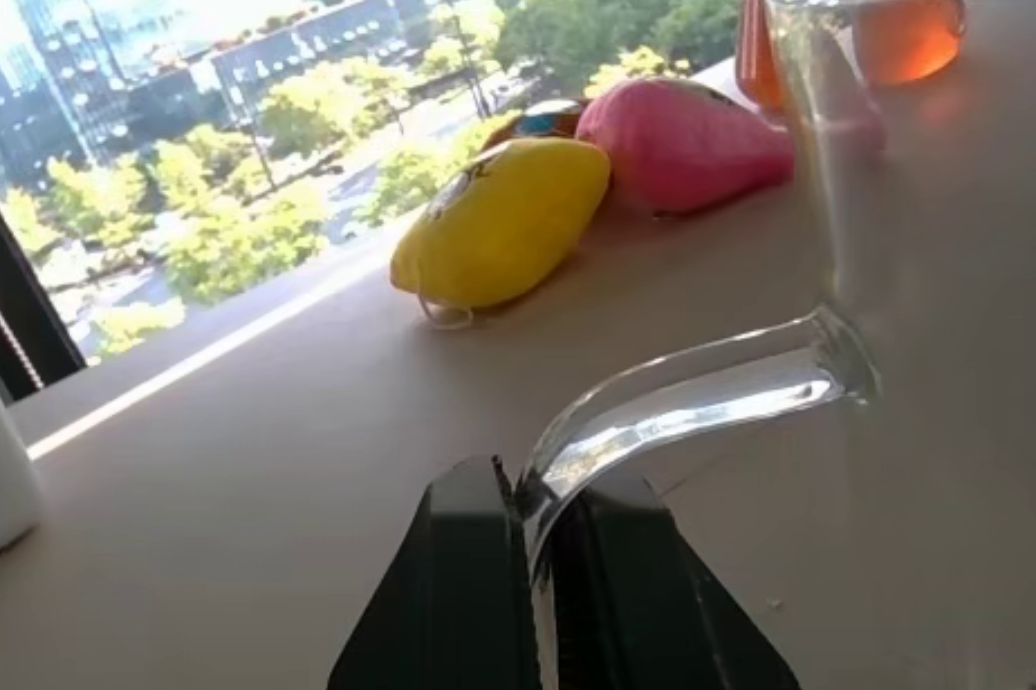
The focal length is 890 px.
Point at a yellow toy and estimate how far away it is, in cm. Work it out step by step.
Location: (516, 209)
Edge pixels: (425, 302), (583, 143)
Span in pixels = √((583 − 425)² + (302 − 143)²) = 224 px
Real span ≈ 9.8 cm
Depth = focal length × real span / span in pixels = 890 × 9.8 / 224 = 38.9 cm
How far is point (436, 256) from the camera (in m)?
0.375
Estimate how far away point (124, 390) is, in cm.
58.7
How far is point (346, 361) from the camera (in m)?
0.407
